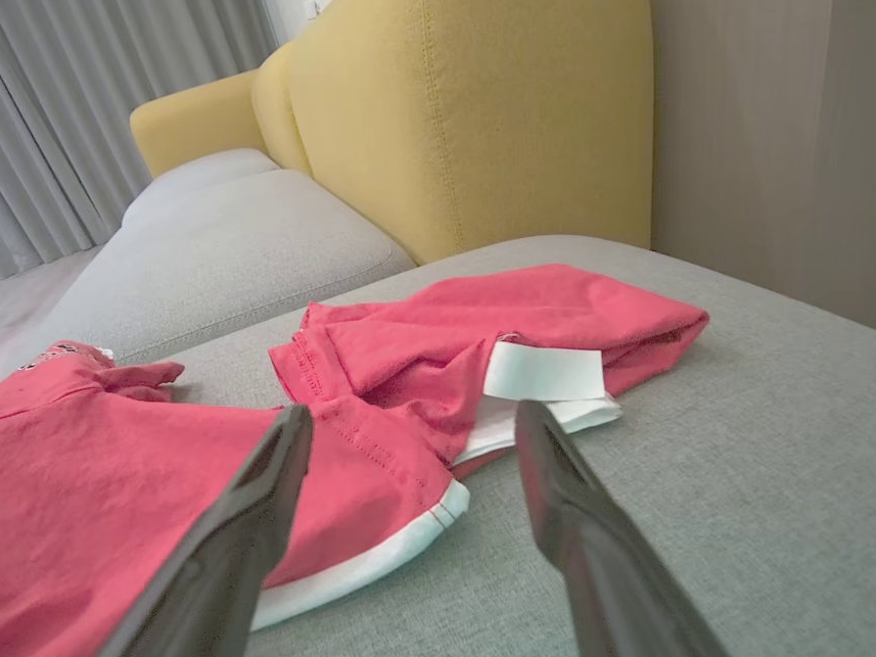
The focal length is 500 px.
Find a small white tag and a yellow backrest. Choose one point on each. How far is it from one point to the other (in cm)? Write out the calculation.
Small white tag: at (549, 375), depth ~ 23.5 cm
Yellow backrest: at (467, 74), depth ~ 52.3 cm
Difference across the image ~ 31.8 cm
Depth difference = 52.3 - 23.5 = 28.8 cm
Straight-line distance = sqrt(difference across the image**2 + depth difference**2) = sqrt(31.8**2 + 28.8**2) = 42.9 cm
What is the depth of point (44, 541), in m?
0.200
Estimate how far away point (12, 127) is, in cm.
281.3
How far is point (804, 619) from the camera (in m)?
0.156
